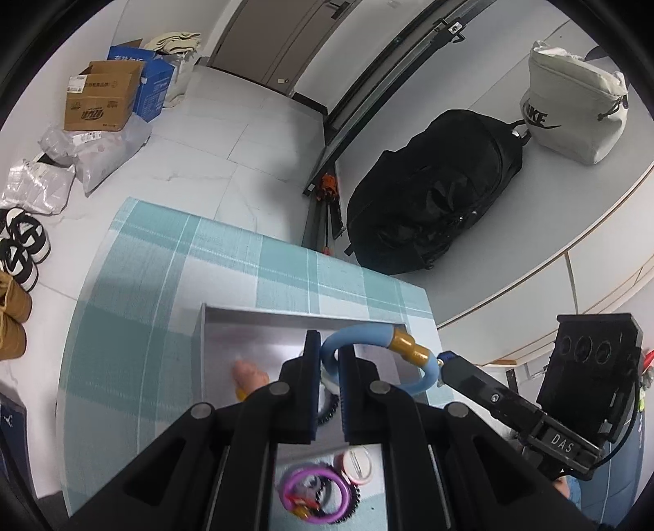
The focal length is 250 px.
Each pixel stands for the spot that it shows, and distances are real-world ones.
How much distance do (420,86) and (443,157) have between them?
69.6 cm

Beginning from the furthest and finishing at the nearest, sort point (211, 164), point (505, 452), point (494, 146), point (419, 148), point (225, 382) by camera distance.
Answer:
1. point (211, 164)
2. point (419, 148)
3. point (494, 146)
4. point (225, 382)
5. point (505, 452)

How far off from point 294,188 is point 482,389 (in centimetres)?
112.4

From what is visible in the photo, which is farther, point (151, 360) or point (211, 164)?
point (211, 164)

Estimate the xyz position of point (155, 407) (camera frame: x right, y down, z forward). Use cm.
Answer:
(-12.2, 9.1, 13.0)

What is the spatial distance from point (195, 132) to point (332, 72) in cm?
148.1

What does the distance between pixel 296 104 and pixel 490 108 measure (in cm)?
183.1

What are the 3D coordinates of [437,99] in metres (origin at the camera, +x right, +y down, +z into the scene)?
(0.408, -0.659, 0.689)

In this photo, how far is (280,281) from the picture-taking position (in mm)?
259

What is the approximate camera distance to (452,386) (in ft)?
0.418

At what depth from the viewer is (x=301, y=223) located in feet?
3.290

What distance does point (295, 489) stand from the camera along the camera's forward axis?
0.141 metres

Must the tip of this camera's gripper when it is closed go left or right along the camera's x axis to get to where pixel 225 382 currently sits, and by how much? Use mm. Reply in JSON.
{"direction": "left", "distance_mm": 78}

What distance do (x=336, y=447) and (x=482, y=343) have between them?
0.762 meters

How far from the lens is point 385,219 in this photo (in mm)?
523

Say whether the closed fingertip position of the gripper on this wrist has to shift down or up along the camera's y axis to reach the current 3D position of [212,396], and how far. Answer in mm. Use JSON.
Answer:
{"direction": "down", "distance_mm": 53}

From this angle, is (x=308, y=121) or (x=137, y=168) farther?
(x=308, y=121)

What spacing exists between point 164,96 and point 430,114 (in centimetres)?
116.8

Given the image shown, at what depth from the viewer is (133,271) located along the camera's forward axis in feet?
0.546

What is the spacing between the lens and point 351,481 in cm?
16.5

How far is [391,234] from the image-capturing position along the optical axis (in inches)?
20.48

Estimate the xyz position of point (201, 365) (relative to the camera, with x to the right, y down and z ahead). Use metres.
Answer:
(-0.067, 0.047, 0.117)

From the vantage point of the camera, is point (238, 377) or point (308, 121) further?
point (308, 121)

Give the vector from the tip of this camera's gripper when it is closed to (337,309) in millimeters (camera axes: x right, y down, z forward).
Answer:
(11, 0, 152)

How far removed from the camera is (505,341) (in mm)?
729

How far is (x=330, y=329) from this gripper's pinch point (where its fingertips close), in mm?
73

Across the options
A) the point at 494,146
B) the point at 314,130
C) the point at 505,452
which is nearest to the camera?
the point at 505,452
